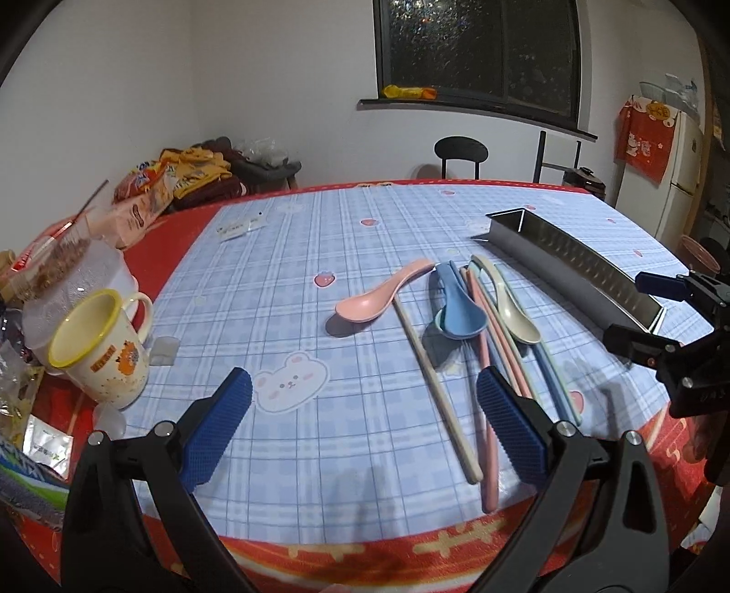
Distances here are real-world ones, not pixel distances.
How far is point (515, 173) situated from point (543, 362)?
1556 mm

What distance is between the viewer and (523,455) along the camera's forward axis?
66 mm

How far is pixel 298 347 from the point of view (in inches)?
9.85

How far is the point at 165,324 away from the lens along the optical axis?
0.905 feet

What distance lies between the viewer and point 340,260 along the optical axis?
361 mm

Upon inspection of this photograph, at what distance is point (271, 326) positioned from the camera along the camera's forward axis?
0.272 m

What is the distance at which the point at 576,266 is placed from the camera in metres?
0.326

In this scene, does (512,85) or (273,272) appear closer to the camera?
(273,272)

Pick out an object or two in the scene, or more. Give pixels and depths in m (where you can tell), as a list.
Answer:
- pink spoon (383, 297): 0.284 m
- cream spoon (515, 314): 0.254 m
- yellow-rimmed mug (98, 351)
- plastic food container (68, 278)
- black chair (458, 154): 1.109 m
- blue spoon (458, 305): 0.251 m

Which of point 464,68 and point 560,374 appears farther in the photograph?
point 464,68

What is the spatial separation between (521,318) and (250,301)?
0.958ft

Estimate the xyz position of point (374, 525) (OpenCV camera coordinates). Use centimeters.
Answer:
(0.6, 14.5, 13.0)

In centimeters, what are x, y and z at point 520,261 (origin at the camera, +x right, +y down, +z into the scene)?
(21.3, -4.2, 34.2)

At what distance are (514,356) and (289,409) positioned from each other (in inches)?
7.49

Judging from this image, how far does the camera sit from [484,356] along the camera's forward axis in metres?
0.208

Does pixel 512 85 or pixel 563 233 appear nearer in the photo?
pixel 563 233

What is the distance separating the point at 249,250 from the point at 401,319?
26.0cm

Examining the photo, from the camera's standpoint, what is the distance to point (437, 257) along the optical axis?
36.0 centimetres
